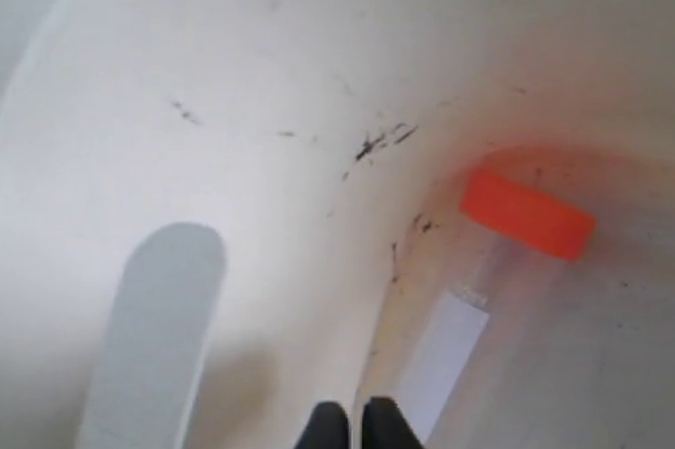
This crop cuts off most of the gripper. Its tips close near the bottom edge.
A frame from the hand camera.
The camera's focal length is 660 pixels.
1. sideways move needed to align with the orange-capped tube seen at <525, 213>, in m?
0.047 meters right.
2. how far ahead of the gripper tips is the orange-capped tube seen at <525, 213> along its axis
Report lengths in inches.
2.6 inches.
